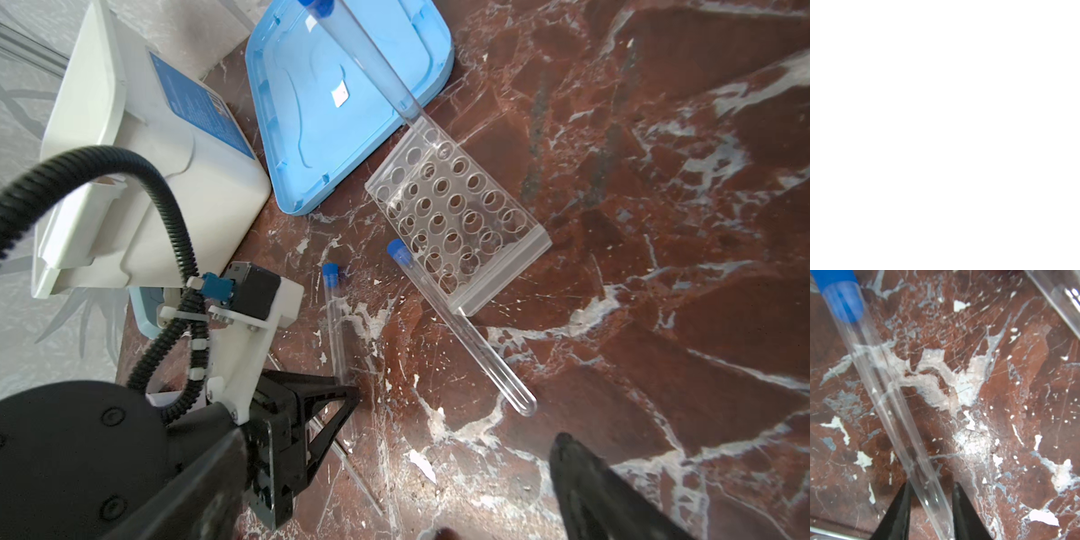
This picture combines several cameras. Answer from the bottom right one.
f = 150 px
Of the pair the blue cap located at (844, 300) and the red-brown marble table located at (1045, 409), the one farther out is the red-brown marble table.
The estimated depth of the surface at (871, 385) from the camera is 8 centimeters.
Measured from the camera, the farther of the surface at (867, 293) and the surface at (966, 473) is the surface at (966, 473).
Along the camera's viewing axis, the surface at (862, 455) is 9 centimeters out.
The distance from the camera to the surface at (1067, 348) is 10 centimeters.
In this image, the depth of the surface at (916, 419) is roughly 9 centimeters.
